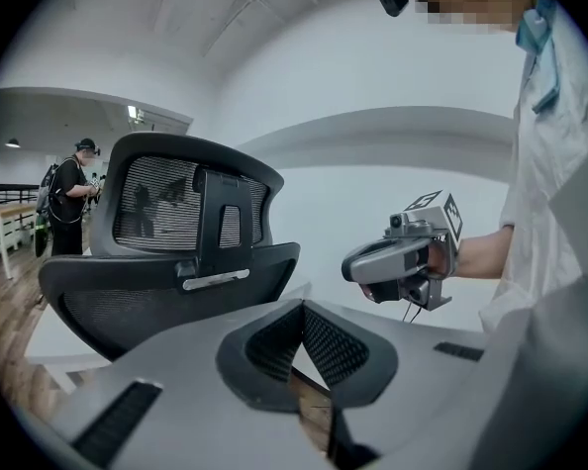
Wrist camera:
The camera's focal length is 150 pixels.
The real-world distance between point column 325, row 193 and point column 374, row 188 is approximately 0.17 meters.
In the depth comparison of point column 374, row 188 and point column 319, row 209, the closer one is point column 374, row 188.
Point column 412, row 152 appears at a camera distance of 0.33 meters.
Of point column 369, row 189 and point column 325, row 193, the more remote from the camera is point column 325, row 193.
